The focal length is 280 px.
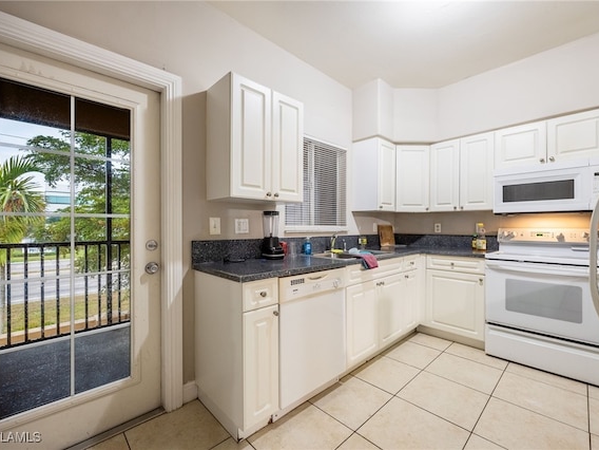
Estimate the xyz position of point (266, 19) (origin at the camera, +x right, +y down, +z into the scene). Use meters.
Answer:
(-0.25, -1.55, 2.09)

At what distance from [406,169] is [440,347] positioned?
193 centimetres

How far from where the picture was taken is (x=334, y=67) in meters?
2.73

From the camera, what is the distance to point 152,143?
5.90 feet

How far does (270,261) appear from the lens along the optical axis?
2.04 metres

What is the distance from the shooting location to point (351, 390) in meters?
1.96

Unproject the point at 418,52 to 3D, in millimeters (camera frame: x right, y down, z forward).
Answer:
(1089, -1578, 2495)

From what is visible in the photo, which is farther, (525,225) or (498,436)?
(525,225)

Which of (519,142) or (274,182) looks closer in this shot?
(274,182)

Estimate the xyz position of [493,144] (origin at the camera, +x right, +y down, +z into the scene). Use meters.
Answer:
(1.98, -0.82, 2.76)

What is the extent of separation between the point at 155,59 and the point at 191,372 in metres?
2.03

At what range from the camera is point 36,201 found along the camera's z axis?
4.73ft

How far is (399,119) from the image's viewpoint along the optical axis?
319cm

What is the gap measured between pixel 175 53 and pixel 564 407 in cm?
340

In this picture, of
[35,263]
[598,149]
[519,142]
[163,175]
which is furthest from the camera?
[519,142]

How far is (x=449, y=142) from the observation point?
307 centimetres

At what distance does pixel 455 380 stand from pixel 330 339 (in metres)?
1.05

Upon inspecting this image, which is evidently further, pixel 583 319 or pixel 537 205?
pixel 537 205

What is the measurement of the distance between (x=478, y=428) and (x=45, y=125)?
2.89m

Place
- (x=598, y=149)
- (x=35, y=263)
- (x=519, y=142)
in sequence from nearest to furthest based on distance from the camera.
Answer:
(x=35, y=263) < (x=598, y=149) < (x=519, y=142)

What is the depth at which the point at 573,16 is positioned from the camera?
2035mm

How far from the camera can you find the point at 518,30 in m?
2.18

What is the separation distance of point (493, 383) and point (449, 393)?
1.31 ft
